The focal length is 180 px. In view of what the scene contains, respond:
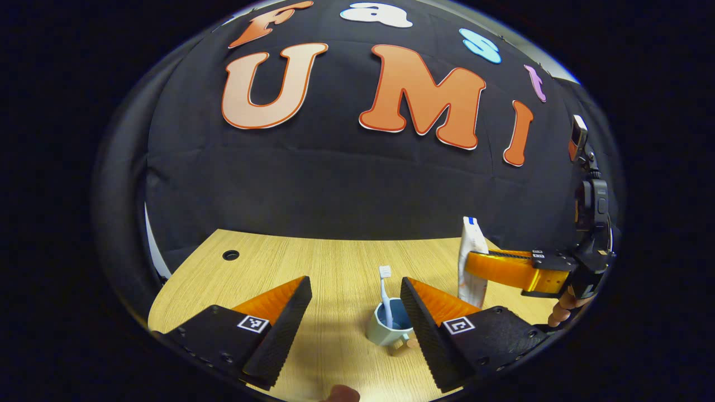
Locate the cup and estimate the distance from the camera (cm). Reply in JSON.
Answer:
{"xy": [389, 330], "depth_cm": 19.5}

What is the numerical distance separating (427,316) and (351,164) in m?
0.442

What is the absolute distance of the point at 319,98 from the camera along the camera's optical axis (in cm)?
38.5

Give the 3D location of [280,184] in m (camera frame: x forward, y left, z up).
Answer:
(0.480, 0.218, 0.070)

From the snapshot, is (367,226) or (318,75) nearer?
(318,75)

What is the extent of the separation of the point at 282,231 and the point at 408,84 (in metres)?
0.644

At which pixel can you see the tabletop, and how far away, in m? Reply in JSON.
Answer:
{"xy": [334, 268], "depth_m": 0.444}

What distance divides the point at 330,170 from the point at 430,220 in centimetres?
38.8

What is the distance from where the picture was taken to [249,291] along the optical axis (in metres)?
0.311

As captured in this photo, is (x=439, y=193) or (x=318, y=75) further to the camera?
(x=439, y=193)

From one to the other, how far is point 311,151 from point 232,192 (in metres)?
0.303

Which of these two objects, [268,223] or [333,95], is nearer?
[333,95]

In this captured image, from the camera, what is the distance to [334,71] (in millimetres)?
349

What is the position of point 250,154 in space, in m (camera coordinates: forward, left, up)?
(0.427, 0.302, 0.167)

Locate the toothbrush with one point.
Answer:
(384, 290)

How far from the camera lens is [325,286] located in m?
0.378

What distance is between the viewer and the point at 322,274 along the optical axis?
415 mm

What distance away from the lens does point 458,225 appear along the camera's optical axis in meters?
0.620

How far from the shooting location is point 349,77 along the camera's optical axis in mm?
367

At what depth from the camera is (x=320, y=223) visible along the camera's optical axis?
54.6 centimetres
